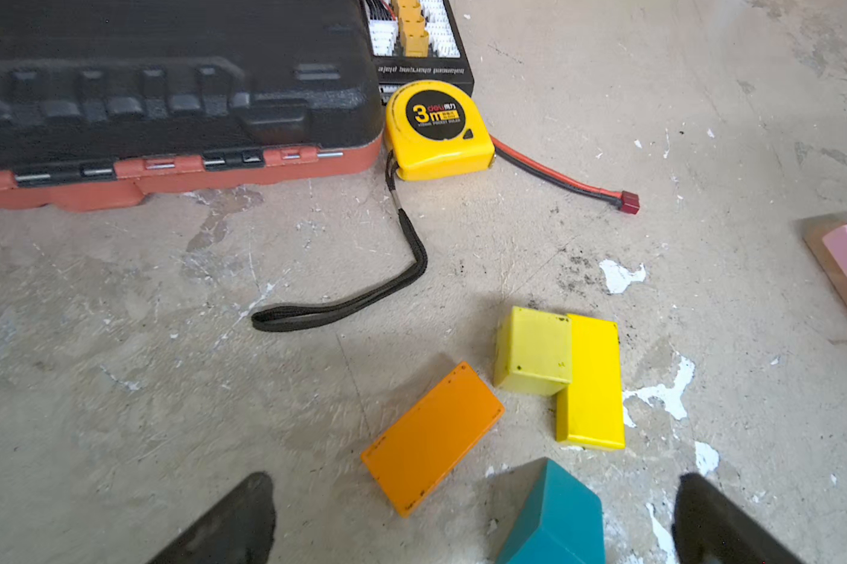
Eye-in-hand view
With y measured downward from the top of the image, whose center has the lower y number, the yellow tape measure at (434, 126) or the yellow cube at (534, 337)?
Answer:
the yellow tape measure
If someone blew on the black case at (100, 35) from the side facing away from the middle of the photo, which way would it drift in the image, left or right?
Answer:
right
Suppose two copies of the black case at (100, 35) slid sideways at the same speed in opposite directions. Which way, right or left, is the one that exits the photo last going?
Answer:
right
